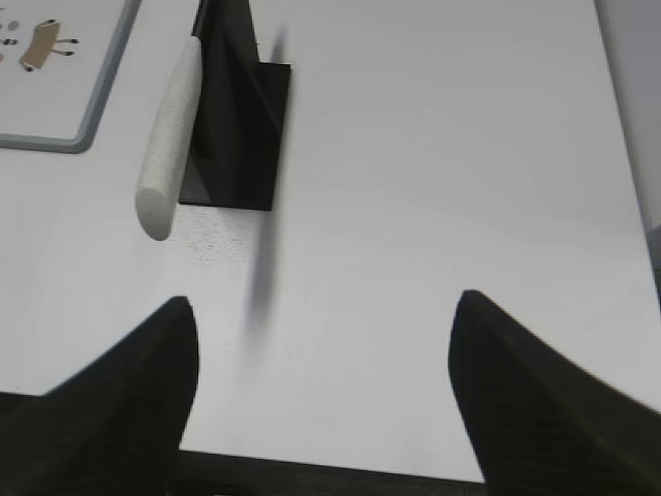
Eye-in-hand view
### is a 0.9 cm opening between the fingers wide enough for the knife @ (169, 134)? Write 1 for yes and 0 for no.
0

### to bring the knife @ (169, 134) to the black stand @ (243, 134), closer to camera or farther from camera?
farther

